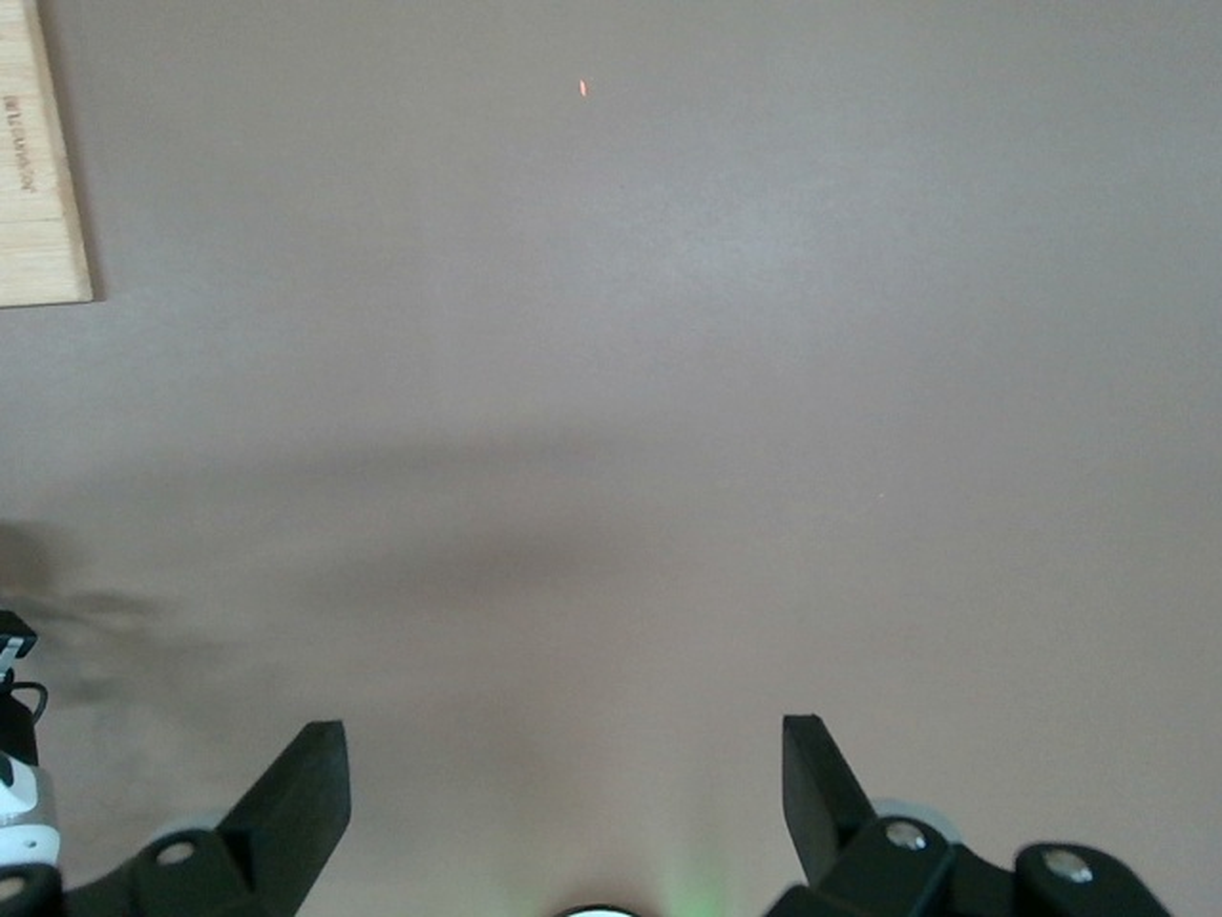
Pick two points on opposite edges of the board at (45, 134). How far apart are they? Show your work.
True size ≈ 19.7 cm
Edges: (45, 44), (45, 302)
Size in the image = 302 − 44 = 258 px
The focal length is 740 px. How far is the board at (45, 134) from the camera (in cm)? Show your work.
Depth = focal length × true size / size in the image = 740 × 19.7 / 258 = 56.5 cm
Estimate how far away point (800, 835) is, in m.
0.134
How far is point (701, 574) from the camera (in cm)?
64.4
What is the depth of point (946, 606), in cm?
64.8
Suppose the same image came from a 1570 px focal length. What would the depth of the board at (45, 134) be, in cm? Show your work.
Depth = focal length × true size / size in the image = 1570 × 19.7 / 258 = 119.9 cm
